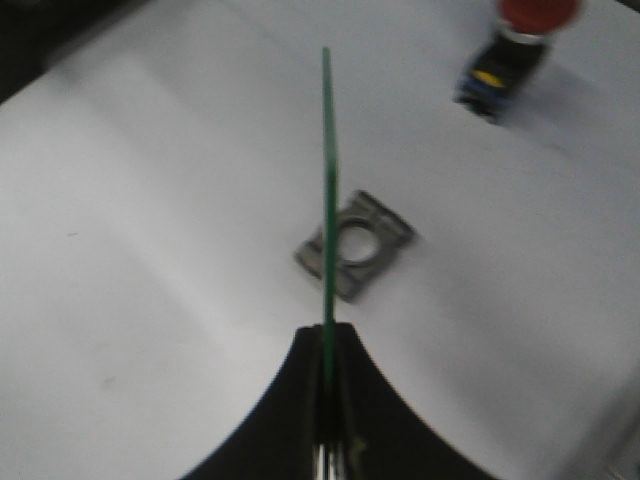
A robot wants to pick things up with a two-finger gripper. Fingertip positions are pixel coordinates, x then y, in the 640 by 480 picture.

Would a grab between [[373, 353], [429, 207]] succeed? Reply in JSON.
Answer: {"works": false, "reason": "slips"}

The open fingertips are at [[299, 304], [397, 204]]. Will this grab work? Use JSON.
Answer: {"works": true}

